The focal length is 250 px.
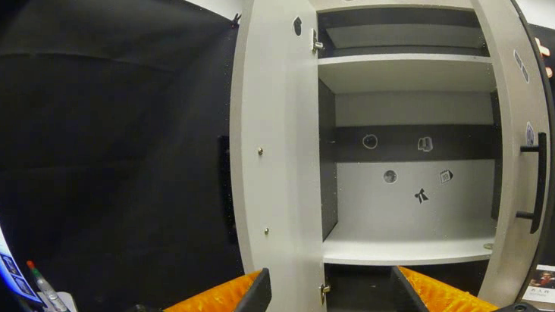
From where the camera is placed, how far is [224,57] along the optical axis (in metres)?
1.081

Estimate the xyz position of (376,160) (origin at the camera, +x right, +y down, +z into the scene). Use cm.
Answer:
(27.5, 1.2, 63.6)

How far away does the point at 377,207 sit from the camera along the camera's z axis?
0.636 meters

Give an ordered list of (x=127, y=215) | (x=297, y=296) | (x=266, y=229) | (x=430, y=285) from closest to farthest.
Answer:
(x=430, y=285) < (x=266, y=229) < (x=297, y=296) < (x=127, y=215)

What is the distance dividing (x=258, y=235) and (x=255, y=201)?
41 millimetres

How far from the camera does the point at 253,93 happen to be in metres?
0.250

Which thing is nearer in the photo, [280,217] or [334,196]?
[280,217]

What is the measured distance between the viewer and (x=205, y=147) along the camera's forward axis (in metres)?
1.005

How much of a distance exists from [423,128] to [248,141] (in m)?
0.558

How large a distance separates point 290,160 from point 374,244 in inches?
13.23

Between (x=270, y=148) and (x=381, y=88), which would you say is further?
(x=381, y=88)

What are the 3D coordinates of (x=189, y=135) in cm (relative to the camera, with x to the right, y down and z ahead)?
(-36.3, -9.2, 94.1)

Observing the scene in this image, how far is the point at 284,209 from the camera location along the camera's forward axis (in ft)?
0.996

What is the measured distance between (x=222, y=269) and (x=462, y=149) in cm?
111.3

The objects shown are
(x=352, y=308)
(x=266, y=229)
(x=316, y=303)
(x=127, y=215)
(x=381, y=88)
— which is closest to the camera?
(x=266, y=229)

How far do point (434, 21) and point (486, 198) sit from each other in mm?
594

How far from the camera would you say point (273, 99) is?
0.290 meters

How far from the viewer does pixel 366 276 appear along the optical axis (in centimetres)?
58.9

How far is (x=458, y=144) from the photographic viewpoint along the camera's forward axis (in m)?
0.547

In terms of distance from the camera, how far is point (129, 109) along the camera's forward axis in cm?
72.7

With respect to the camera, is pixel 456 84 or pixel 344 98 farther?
pixel 344 98

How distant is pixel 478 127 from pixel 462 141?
0.076m

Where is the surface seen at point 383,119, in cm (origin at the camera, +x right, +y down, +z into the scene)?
(29.3, -12.1, 62.7)
